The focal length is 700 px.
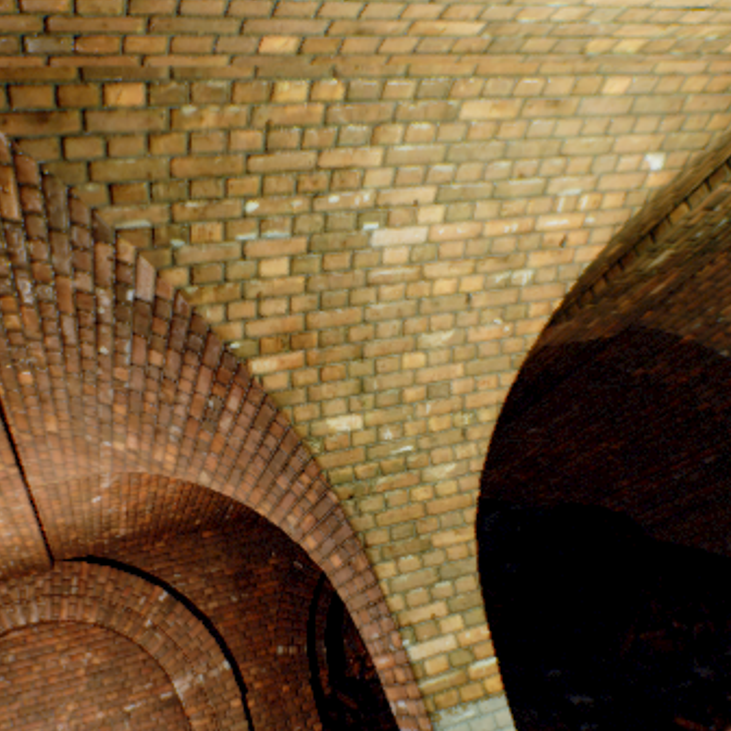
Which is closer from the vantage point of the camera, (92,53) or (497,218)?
(92,53)

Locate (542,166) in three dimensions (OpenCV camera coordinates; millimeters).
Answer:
(819, -912, 3662)

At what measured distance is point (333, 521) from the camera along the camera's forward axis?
3839mm

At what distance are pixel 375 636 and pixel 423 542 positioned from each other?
64 centimetres

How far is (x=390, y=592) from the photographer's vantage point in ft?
12.1

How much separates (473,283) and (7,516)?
444 cm

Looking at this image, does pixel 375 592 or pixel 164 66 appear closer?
pixel 164 66

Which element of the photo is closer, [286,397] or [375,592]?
[286,397]

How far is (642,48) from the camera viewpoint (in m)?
3.37

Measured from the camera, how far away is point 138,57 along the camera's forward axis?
2487mm

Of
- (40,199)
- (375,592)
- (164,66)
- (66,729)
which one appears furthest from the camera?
(66,729)

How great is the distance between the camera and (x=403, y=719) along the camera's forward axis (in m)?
3.77

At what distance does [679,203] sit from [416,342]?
6.98ft

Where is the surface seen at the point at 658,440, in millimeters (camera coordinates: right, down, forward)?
(3098, 868, 7855)

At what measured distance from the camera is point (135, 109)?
2.63 m

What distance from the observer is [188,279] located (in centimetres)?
311

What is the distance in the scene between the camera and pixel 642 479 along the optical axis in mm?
8320

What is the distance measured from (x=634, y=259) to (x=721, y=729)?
4024 mm

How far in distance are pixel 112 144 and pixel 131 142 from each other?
0.24ft

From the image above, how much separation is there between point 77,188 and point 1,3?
0.71 m

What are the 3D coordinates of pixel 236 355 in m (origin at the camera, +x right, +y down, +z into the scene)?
(-0.63, -0.03, 3.35)

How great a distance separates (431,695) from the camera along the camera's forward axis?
3538 mm

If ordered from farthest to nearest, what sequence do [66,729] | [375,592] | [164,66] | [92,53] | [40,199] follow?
[66,729]
[375,592]
[40,199]
[164,66]
[92,53]
